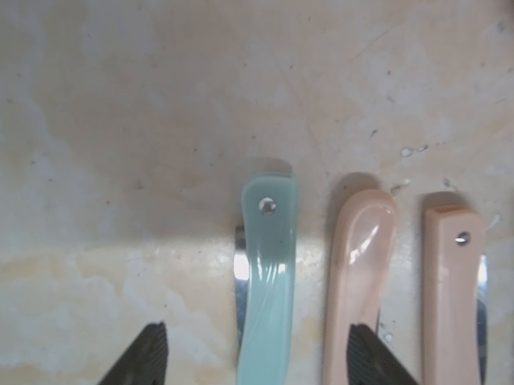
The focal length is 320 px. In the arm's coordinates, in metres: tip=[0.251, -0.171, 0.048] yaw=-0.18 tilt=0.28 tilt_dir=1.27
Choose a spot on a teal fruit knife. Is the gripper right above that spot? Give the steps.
Teal fruit knife: at (267, 296)
Spot straight below the gripper: (239, 261)
Error right in the picture ≈ 0.012 m
Error up in the picture ≈ -0.014 m
Picture right, in the arm's axes = (cos(yaw), sin(yaw)) = (cos(-0.18), sin(-0.18)) = (0.984, -0.179)
Picture up, in the arm's axes = (-sin(yaw), cos(yaw)) = (0.179, 0.984)
Move = error right · picture right + error up · picture up = 0.012 · (0.984, -0.179) + (-0.014) · (0.179, 0.984) = (0.009, -0.016) m
New position = tip + move = (0.251, -0.171) + (0.009, -0.016) = (0.260, -0.187) m
Distance to move = √(0.009² + (-0.016)²) = 0.018 m
Lined up (within 0.02 m)? 0.018 < 0.02, so yes
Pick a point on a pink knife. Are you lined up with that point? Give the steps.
Pink knife: at (356, 270)
Spot straight below the gripper: (239, 261)
Error right in the picture ≈ 0.046 m
Error up in the picture ≈ 0.000 m
Picture right, in the arm's axes = (cos(yaw), sin(yaw)) = (cos(-0.18), sin(-0.18)) = (0.984, -0.179)
Picture up, in the arm's axes = (-sin(yaw), cos(yaw)) = (0.179, 0.984)
Move = error right · picture right + error up · picture up = 0.046 · (0.984, -0.179) + 0.000 · (0.179, 0.984) = (0.045, -0.008) m
New position = tip + move = (0.251, -0.171) + (0.045, -0.008) = (0.296, -0.179) m
Distance to move = √(0.045² + (-0.008)²) = 0.046 m
Lined up (within 0.02 m)? 0.046 ≥ 0.02, so no
